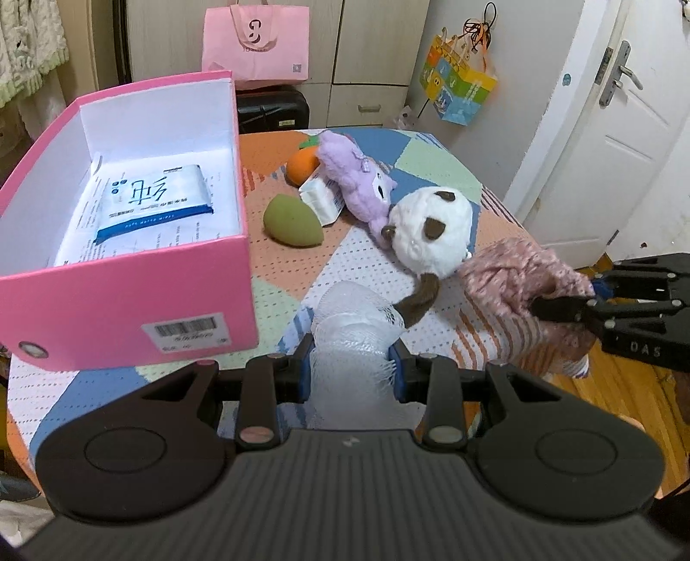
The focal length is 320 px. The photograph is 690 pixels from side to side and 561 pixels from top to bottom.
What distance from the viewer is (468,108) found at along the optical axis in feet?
2.759

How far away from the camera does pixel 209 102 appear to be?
1.047ft

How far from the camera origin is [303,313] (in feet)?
0.801

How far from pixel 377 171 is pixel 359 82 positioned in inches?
39.16

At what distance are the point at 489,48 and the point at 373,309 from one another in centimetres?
99.4

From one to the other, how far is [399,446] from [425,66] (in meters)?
1.153

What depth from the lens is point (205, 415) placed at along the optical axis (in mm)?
71

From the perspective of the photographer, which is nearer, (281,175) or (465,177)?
(281,175)

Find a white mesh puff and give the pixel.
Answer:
[352,332]

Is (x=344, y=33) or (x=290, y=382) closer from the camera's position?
(x=290, y=382)

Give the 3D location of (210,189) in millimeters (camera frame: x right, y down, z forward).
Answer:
(-150, -83, 320)

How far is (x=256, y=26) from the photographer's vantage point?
715 millimetres

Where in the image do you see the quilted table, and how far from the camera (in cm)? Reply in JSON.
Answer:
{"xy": [298, 275], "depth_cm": 26.8}

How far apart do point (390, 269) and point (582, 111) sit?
0.835 m

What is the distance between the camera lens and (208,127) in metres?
0.343

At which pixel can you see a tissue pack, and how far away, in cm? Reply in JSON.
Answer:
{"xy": [153, 200], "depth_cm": 27.2}

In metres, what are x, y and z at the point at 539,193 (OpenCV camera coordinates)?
(0.598, -0.230, 0.864)

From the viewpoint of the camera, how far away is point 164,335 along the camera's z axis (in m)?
0.168

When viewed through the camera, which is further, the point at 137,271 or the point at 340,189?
the point at 340,189

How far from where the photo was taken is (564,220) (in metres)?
0.981

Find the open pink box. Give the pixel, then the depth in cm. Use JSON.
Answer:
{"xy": [130, 297], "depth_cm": 13.4}
